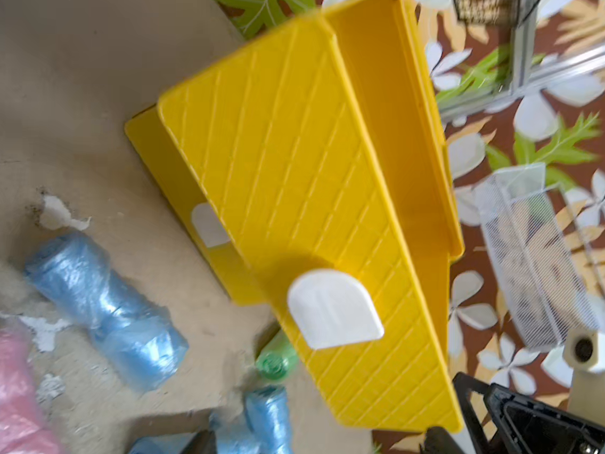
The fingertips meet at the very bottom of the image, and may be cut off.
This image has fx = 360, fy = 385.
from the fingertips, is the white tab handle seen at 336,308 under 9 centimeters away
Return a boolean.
true
